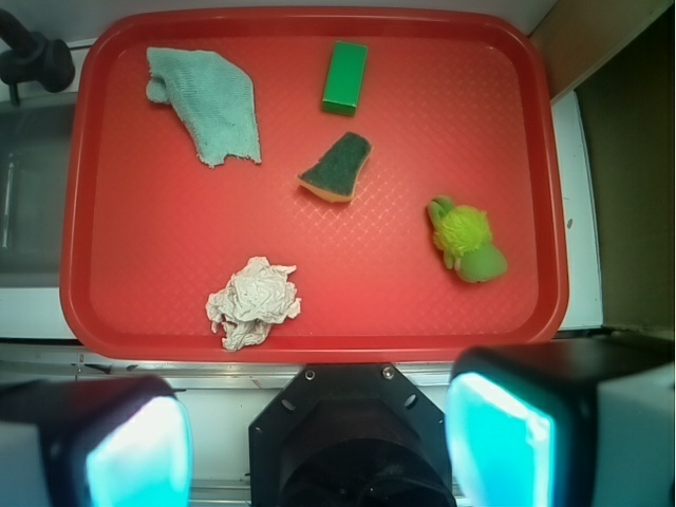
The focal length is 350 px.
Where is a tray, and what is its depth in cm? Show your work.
Pixel: (160, 316)
Edge pixels: (68, 185), (559, 185)
Span in the image = 559 - 68 = 491 px
Actual span ≈ 41.4 cm
Depth = focal length × actual span / span in the image = 350 × 41.4 / 491 = 29.5 cm
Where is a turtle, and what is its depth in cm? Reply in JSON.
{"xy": [466, 240], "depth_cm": 26.1}
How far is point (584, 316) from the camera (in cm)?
29.4
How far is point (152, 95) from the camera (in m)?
0.287
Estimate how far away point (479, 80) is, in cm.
30.6
